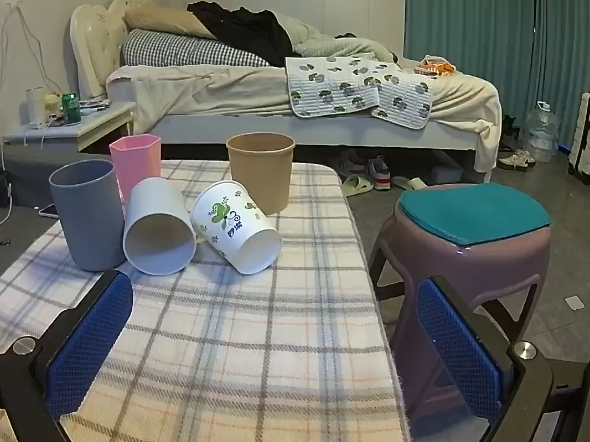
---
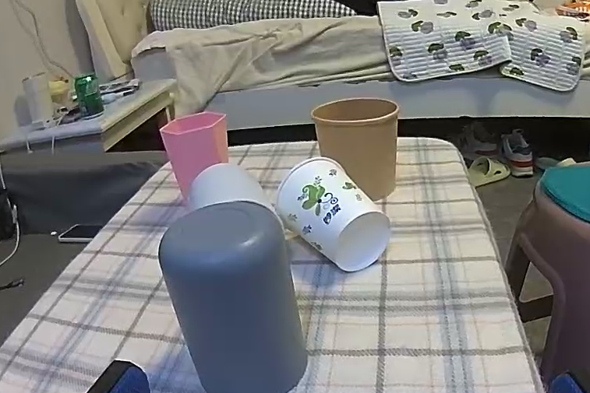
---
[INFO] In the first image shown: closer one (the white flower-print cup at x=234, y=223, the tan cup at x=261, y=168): The white flower-print cup
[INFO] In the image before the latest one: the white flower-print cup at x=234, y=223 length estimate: 9.9 cm
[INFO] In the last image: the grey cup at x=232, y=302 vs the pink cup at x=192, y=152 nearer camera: The grey cup
